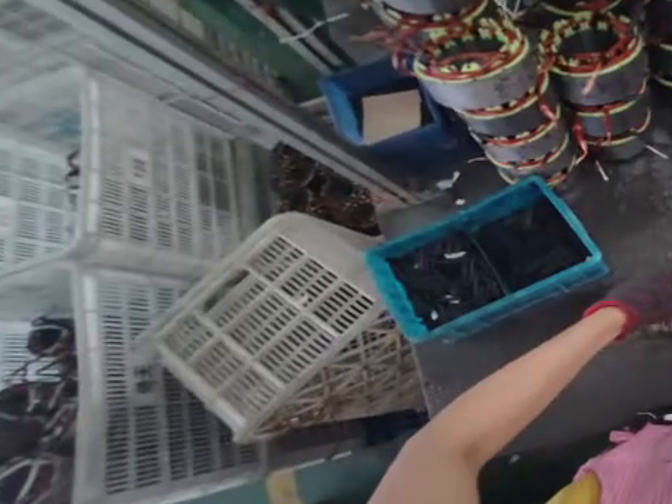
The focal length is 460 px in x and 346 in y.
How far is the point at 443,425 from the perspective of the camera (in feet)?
1.14

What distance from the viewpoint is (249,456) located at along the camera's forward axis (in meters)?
1.27

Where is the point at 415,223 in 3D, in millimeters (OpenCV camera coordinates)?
(111, -64, 811)

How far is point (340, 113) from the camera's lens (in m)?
0.80

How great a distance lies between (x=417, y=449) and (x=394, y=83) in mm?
708

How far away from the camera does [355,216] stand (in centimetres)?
137.6

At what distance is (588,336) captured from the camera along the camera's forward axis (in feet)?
1.19

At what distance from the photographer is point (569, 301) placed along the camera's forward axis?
1.986 ft

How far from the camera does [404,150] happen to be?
71.7 centimetres

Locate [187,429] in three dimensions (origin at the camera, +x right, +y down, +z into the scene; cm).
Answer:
(-28.1, 49.6, 123.7)

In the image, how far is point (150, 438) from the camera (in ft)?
3.89

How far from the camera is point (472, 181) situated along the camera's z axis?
748mm

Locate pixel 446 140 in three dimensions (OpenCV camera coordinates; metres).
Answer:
(0.140, -0.214, 0.707)
